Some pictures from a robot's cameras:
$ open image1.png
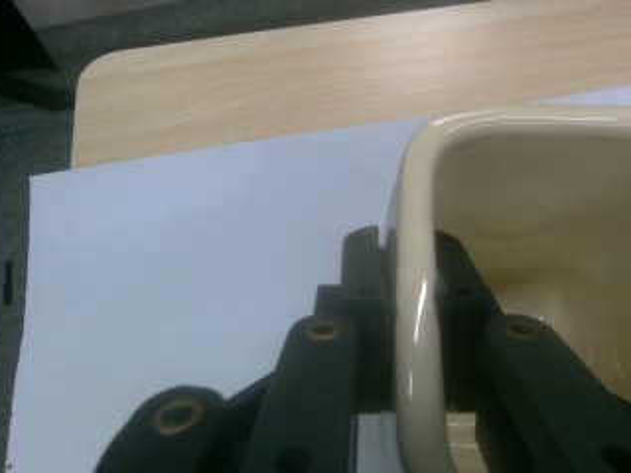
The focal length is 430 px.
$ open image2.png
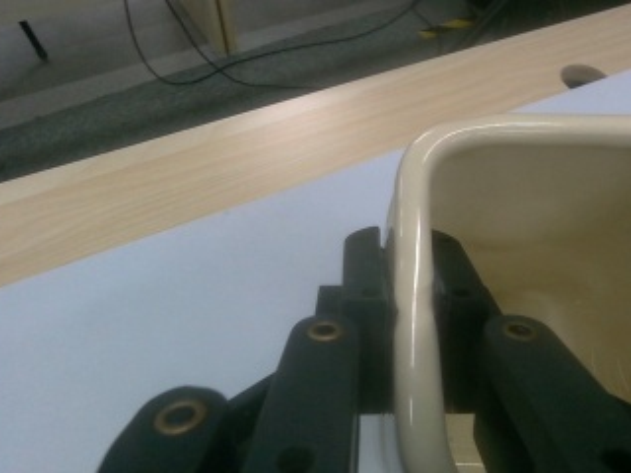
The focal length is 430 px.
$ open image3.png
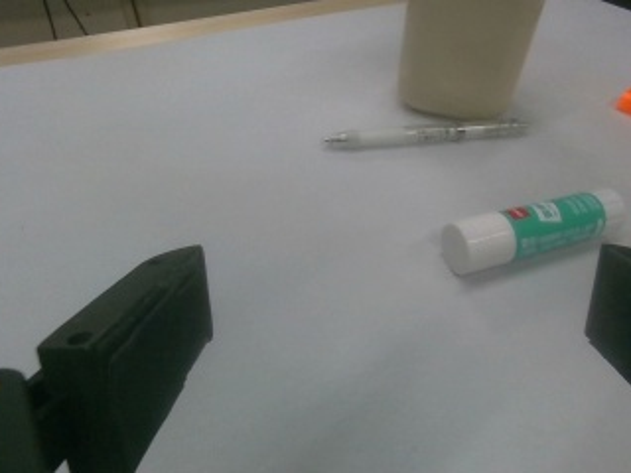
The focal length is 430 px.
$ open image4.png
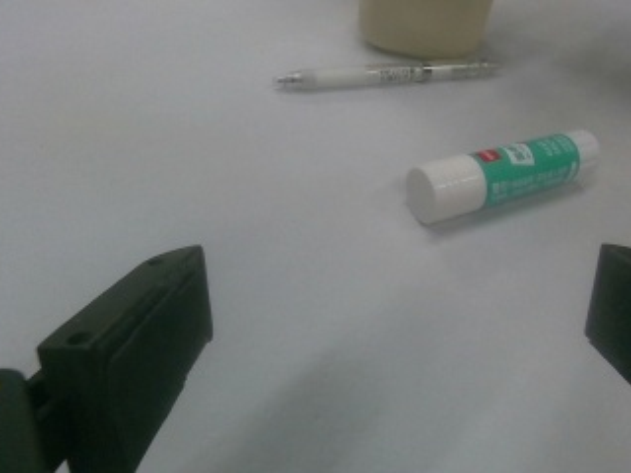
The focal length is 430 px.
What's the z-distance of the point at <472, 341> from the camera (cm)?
15.3

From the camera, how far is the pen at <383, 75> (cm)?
25.4

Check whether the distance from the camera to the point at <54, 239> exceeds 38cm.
Nope

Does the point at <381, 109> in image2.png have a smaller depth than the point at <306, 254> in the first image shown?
Nope

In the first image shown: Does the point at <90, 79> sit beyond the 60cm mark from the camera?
Nope

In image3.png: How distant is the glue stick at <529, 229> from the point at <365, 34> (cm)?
29.9

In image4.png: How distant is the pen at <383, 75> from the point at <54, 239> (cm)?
18.9

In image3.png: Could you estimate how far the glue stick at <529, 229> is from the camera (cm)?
19.3

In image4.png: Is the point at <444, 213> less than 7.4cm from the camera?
Nope

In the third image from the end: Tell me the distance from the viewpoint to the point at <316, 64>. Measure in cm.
141.9

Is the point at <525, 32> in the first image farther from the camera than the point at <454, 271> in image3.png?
Yep

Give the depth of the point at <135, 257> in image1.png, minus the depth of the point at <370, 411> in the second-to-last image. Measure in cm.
3.8

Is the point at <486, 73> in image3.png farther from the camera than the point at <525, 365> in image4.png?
Yep

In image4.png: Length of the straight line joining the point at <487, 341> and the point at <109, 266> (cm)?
14.6

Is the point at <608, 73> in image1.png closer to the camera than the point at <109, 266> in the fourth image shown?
Nope

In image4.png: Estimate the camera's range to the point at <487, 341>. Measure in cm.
15.3

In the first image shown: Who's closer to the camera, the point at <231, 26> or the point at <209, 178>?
point at <209, 178>

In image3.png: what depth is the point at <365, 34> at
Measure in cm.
41.4

